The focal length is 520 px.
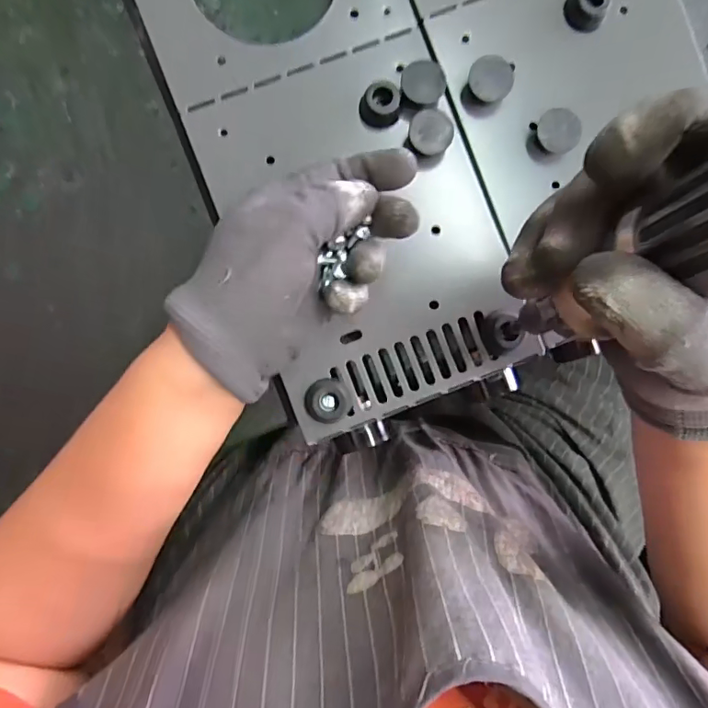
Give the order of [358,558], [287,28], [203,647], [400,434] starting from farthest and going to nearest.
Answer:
[400,434], [287,28], [358,558], [203,647]

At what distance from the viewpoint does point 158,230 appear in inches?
12.32

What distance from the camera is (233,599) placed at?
0.250 metres

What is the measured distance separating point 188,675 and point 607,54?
1.263 ft

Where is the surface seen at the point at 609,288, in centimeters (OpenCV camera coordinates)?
(7.4, -1.9, 15.0)

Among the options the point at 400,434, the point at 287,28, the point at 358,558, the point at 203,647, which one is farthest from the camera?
the point at 400,434

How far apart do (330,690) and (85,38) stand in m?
0.369

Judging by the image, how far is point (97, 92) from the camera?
30.5 centimetres

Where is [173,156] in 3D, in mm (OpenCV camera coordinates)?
(-108, -117, 307)

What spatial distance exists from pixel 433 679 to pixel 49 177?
32.9 centimetres

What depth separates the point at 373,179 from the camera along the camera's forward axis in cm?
26.0

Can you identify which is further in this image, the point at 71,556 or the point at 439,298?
the point at 439,298

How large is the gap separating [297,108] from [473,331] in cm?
16.6

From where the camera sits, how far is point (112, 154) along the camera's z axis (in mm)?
305

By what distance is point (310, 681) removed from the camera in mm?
204

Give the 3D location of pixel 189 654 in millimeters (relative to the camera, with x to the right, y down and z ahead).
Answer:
(-69, 127, 218)

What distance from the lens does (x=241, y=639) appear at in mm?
225

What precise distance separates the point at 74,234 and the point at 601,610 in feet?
1.174

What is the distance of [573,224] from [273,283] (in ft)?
0.391

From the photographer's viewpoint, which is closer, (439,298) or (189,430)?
(189,430)

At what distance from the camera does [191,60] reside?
29.7 centimetres

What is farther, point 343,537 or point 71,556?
point 343,537

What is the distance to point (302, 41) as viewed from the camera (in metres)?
0.300
